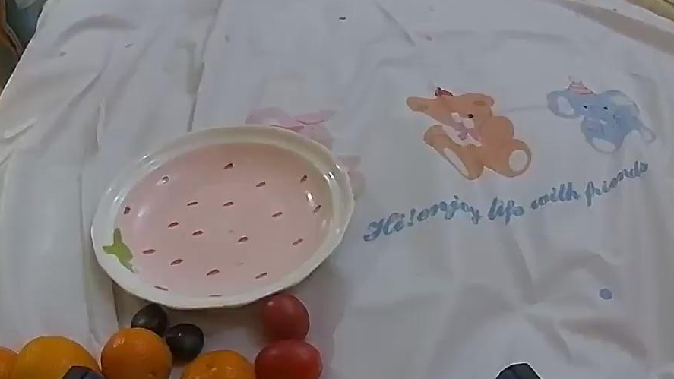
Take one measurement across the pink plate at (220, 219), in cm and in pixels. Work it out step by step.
Real size ≈ 19.8 cm
Edge pixels: (92, 231), (352, 203)
Size in the image = √((352 - 92)² + (231 - 203)²) = 262 px
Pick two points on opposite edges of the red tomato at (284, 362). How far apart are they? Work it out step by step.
Real size ≈ 3.8 cm
Edge pixels: (255, 360), (322, 365)
Size in the image = √((322 - 255)² + (365 - 360)²) = 67 px
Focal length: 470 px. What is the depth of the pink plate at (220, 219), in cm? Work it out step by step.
Distance = focal length × real size / size in the image = 470 × 19.8 / 262 = 35.5 cm
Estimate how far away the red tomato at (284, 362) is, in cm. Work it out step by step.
Distance = focal length × real size / size in the image = 470 × 3.8 / 67 = 26.7 cm
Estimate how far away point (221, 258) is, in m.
0.343
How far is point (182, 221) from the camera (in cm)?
37.1
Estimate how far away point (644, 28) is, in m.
0.547
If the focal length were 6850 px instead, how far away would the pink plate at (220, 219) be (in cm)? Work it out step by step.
Distance = focal length × real size / size in the image = 6850 × 19.8 / 262 = 517.7 cm
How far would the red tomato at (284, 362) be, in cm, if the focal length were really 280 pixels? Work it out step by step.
Distance = focal length × real size / size in the image = 280 × 3.8 / 67 = 15.9 cm
